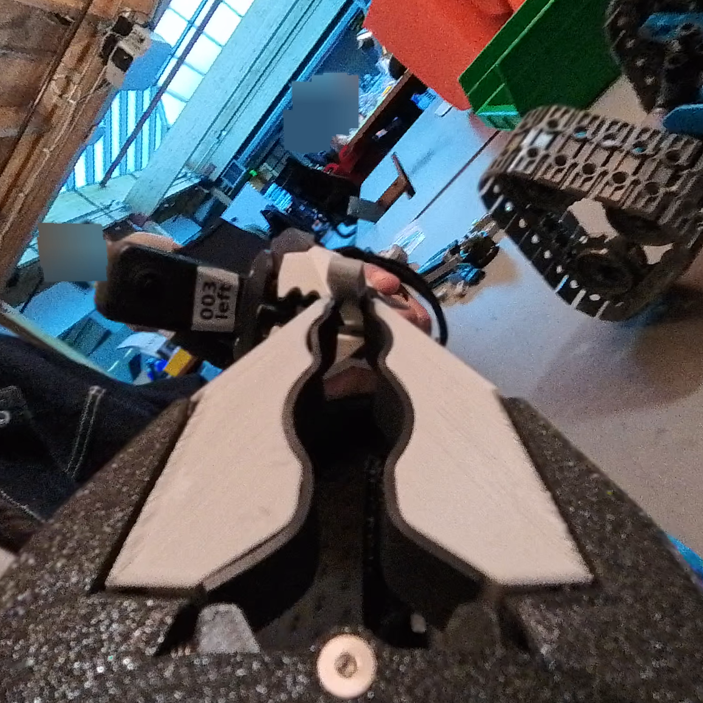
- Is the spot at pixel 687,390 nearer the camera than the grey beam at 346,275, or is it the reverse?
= grey beam at 346,275
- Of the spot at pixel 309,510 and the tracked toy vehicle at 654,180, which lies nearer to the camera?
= spot at pixel 309,510
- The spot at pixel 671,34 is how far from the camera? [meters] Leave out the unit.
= 0.237
